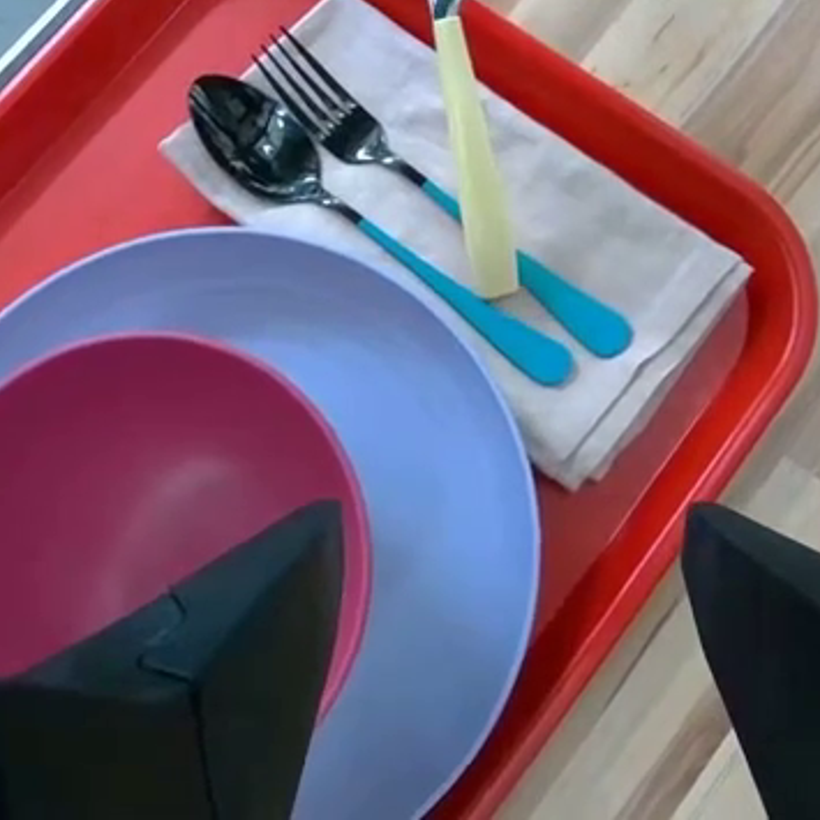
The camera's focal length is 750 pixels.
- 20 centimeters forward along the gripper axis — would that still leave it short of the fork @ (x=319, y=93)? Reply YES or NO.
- YES
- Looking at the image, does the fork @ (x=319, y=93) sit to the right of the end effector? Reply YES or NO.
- NO
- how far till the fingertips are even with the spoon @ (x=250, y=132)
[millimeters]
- 244 millimeters
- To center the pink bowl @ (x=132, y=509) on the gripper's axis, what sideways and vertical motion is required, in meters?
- left 0.134 meters, down 0.076 meters
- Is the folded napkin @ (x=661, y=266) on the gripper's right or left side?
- right
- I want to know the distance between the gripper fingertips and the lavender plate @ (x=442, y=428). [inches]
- 7.9 inches
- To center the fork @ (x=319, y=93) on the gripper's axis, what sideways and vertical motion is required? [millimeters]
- left 74 millimeters, up 76 millimeters
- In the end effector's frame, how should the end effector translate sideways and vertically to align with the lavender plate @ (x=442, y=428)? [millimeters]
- left 17 millimeters, down 57 millimeters
